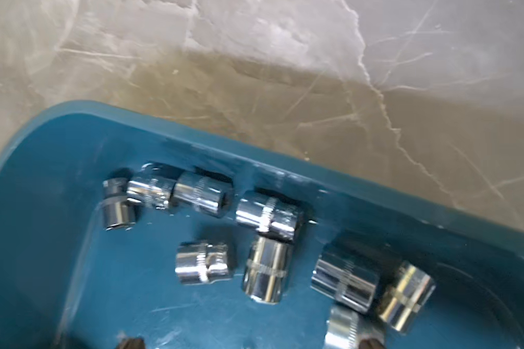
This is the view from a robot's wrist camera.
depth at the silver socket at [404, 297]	13.8 cm
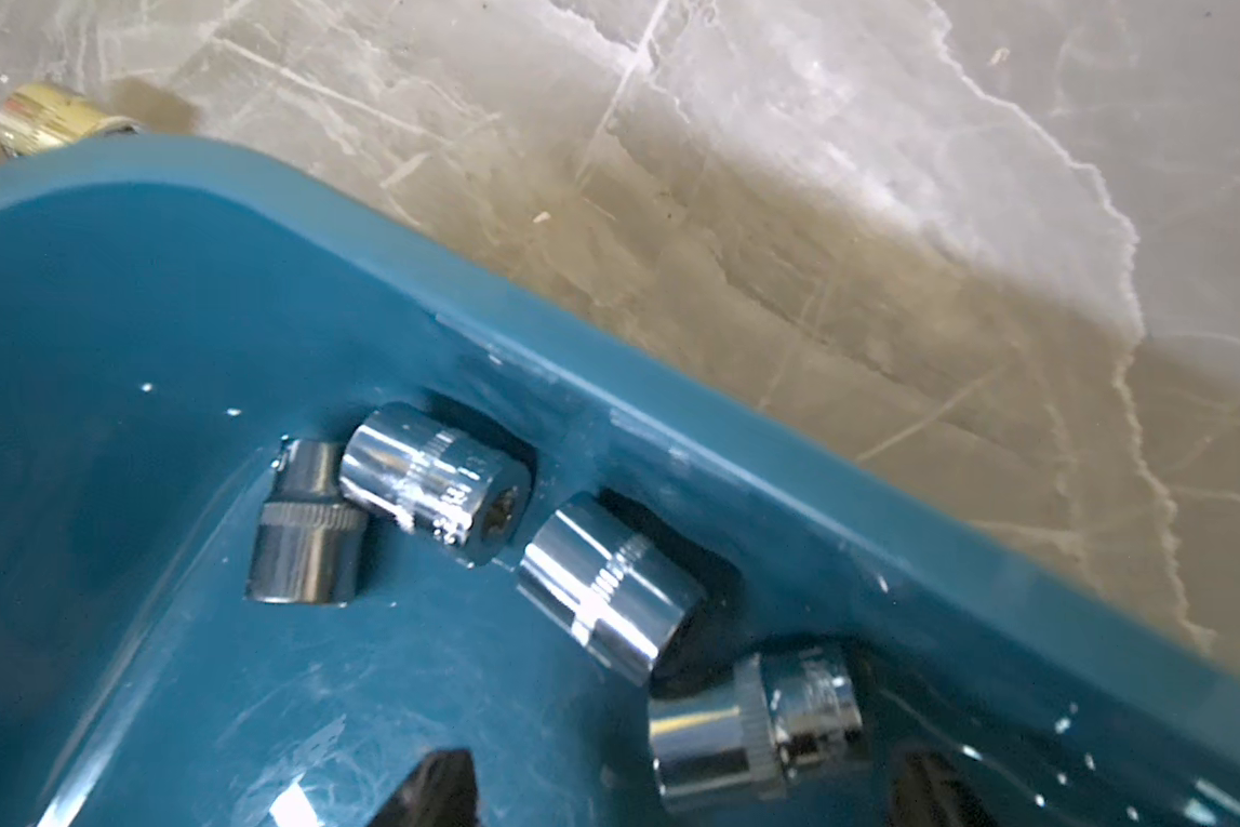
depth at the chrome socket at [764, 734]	10.2 cm
